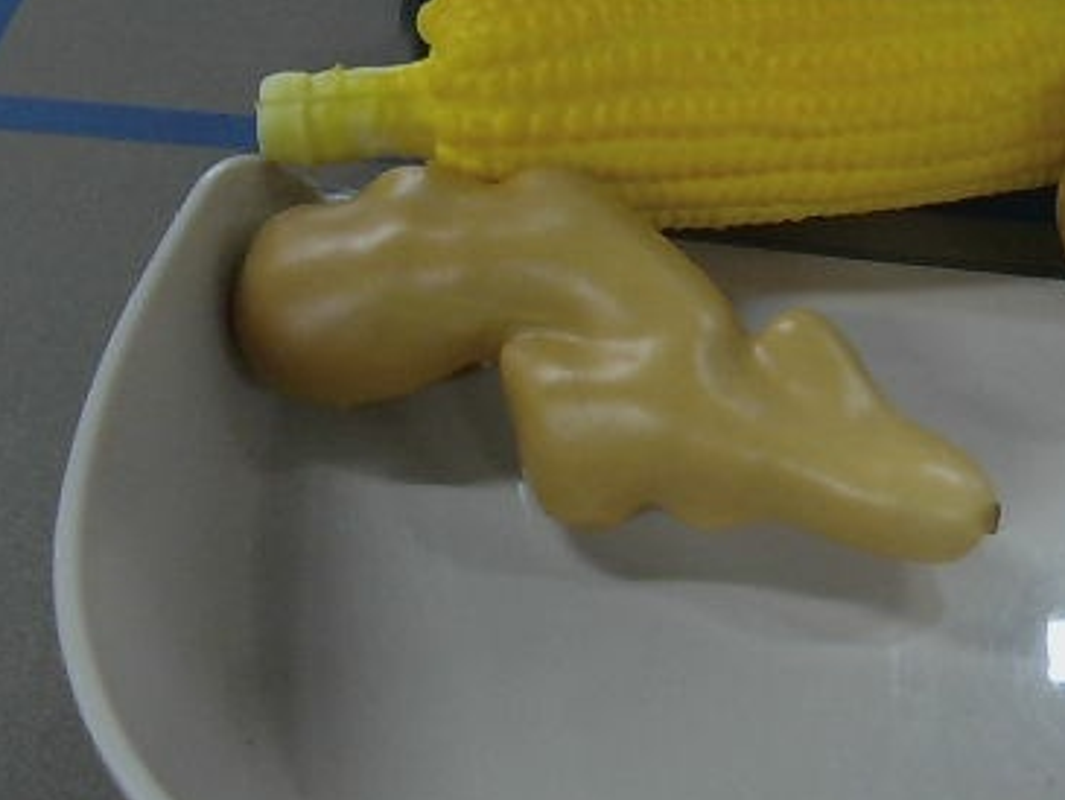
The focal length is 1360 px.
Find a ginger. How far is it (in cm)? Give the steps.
Pixel: (646, 401)
Edge pixels: (282, 214), (978, 537)
Size in the image = √((978 − 282)² + (537 − 214)²) = 767 px
Physical size ≈ 12.7 cm
Depth = focal length × physical size / size in the image = 1360 × 12.7 / 767 = 22.5 cm
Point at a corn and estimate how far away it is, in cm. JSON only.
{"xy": [727, 89], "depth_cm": 23.1}
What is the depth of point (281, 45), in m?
0.304
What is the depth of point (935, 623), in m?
0.231
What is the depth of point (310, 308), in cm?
22.4
